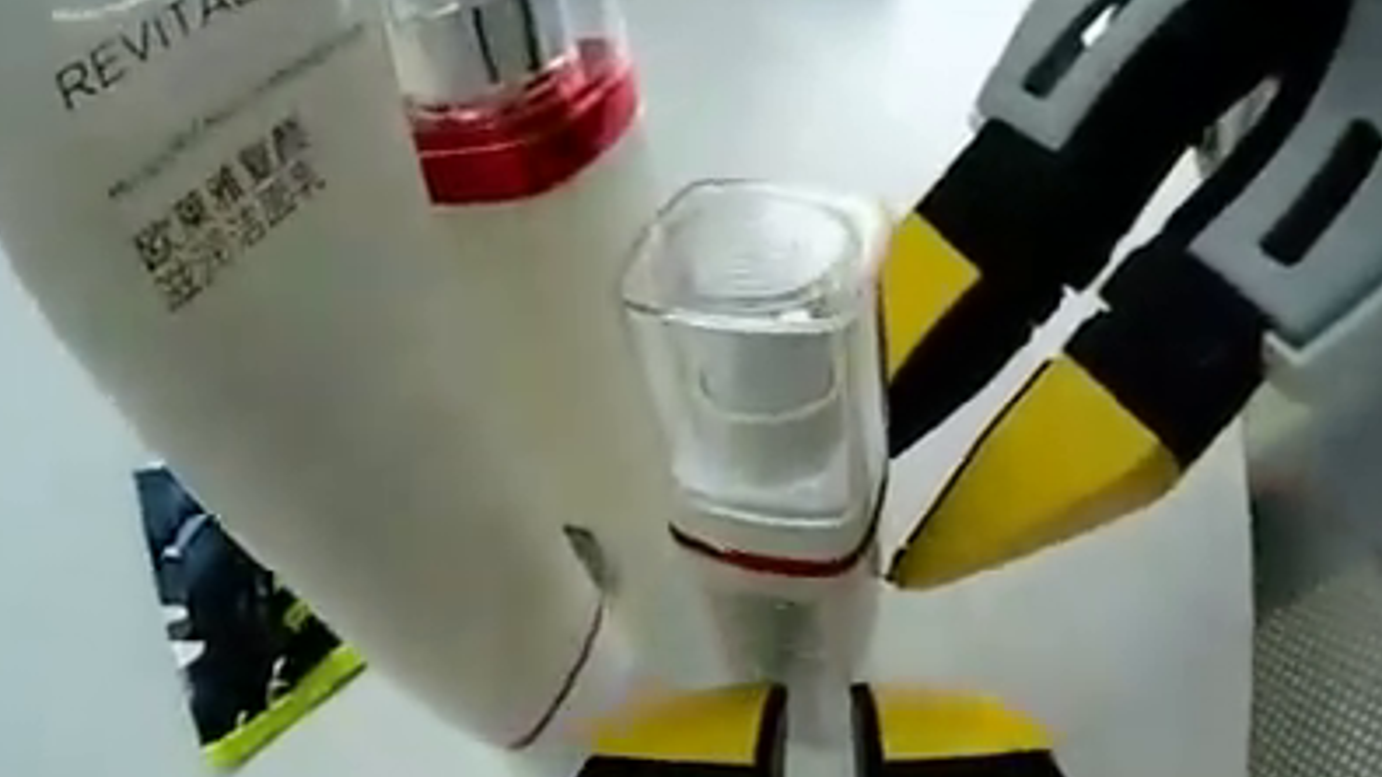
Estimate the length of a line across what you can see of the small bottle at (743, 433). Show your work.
Actual size: about 2.6 cm
Edges: (664, 435), (881, 432)
Size in the image = sqrt((881 - 664)^2 + (435 - 432)^2) = 217 px
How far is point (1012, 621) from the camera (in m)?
0.173
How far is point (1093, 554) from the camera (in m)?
0.185
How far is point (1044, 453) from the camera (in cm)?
9.9
